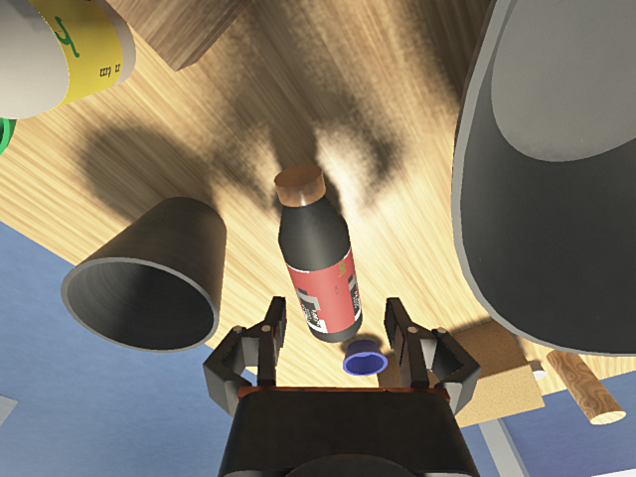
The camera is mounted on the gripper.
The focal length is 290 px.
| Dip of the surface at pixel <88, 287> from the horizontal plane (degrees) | 81 |
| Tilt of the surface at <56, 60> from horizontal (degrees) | 90 |
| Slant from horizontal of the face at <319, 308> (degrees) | 15 |
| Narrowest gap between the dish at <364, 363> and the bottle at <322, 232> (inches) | 2.8 |
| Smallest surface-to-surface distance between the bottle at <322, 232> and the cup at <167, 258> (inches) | 1.5 |
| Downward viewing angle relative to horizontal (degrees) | 53 |
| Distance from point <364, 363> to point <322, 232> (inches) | 8.9 |
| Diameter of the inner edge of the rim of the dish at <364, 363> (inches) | 1.7 |
